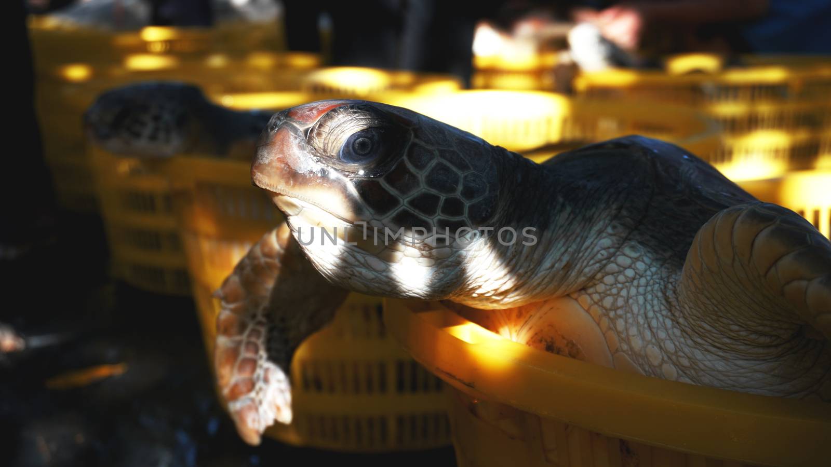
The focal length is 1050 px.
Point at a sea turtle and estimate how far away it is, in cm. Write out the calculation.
Position in the image: (170, 123)
Edge pixels: (85, 114), (261, 129)
Size in pixels = sqrt((261 - 85)^2 + (129 - 114)^2) = 177 px
True size ≈ 12.0 cm
Distance = focal length * true size / size in pixels = 1050 * 12.0 / 177 = 71.2 cm
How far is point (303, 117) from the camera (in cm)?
39.2
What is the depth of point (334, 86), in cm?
97.5
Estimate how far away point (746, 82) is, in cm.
89.6
